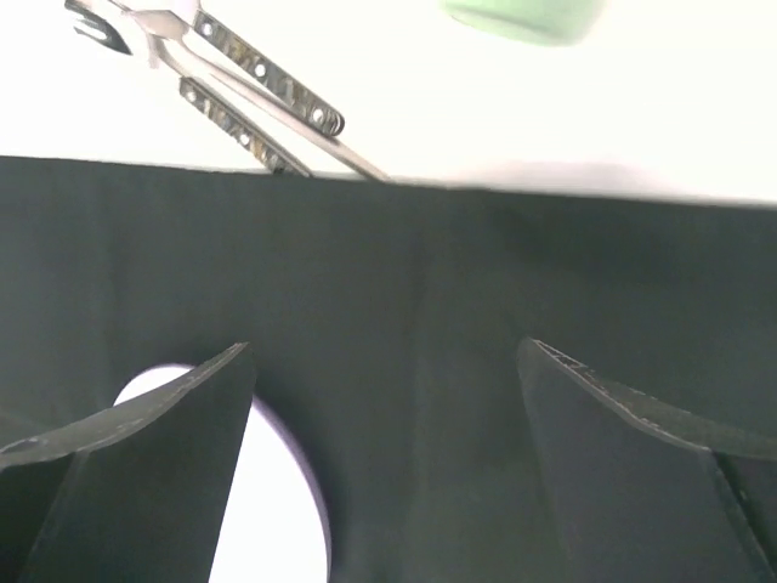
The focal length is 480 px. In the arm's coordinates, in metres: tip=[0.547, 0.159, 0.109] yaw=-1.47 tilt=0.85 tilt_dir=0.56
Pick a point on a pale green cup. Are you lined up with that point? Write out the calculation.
Pale green cup: pixel (532, 21)
Going straight down, the gripper lands at: (471, 311)
Gap right in the picture ≈ 0.034 m
Gap up in the picture ≈ 0.107 m
Picture right, in the arm's axes = (cos(yaw), sin(yaw)) = (cos(-1.47), sin(-1.47)) = (0.101, -0.995)
Picture up, in the arm's axes = (-sin(yaw), cos(yaw)) = (0.995, 0.101)
Move = gap right × picture right + gap up × picture up = 0.034 × (0.101, -0.995) + 0.107 × (0.995, 0.101) = (0.110, -0.023) m
Target = tip + move = (0.547, 0.159) + (0.110, -0.023) = (0.657, 0.136) m
Distance to move = √(0.110² + (-0.023)²) = 0.112 m
Lined up (within 0.02 m)? 0.112 ≥ 0.02, so no
